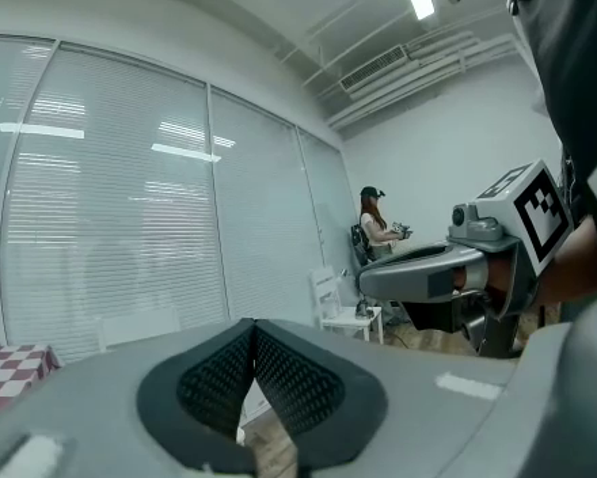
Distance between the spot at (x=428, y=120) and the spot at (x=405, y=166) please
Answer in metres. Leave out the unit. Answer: 0.70
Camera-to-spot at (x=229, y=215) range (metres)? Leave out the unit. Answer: 1.24
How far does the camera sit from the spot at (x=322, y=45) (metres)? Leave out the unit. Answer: 2.05
